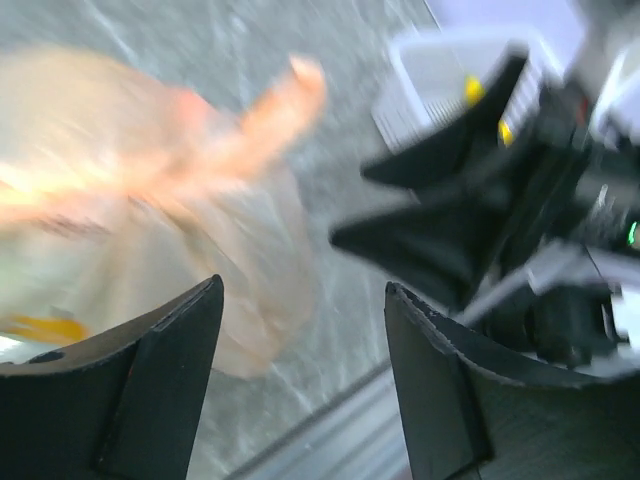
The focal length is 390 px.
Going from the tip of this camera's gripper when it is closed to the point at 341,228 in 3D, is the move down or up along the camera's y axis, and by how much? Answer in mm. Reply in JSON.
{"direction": "up", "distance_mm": 25}

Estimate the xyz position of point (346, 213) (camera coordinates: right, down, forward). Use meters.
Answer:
(0.033, -0.034, 0.463)

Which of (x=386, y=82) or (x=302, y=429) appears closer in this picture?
(x=302, y=429)

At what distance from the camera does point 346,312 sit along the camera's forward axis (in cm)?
42.6

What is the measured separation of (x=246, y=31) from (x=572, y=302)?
0.477m

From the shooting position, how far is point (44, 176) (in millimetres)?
208

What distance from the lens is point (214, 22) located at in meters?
0.456

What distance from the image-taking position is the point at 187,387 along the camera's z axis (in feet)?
0.368

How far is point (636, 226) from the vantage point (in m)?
0.178

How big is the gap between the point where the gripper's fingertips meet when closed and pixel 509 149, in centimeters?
9.8

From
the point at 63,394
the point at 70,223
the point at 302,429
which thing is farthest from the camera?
the point at 302,429

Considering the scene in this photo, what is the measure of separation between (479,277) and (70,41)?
1.391 feet

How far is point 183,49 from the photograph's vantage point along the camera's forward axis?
0.427 meters

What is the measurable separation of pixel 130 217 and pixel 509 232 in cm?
19.9

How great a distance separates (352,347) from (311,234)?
5.09 inches

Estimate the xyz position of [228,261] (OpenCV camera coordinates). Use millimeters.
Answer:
(-56, 12, 244)

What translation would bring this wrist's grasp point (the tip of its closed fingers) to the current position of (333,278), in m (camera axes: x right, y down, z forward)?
(0.022, 0.022, 0.281)

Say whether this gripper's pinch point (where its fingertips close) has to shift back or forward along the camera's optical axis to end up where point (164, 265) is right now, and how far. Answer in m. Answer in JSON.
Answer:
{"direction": "forward", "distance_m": 0.086}

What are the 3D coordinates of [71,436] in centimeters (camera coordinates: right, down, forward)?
(-4.0, 3.1, 6.2)

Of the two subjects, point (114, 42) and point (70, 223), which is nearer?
point (70, 223)

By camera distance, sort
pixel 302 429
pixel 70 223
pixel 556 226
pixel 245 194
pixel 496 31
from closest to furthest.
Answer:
pixel 556 226
pixel 70 223
pixel 245 194
pixel 302 429
pixel 496 31

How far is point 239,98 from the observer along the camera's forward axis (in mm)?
441

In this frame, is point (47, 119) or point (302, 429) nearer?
point (47, 119)

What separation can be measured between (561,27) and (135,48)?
0.594m

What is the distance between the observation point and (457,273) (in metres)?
0.192

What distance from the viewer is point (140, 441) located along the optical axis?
0.083 m

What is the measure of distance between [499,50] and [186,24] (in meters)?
0.439
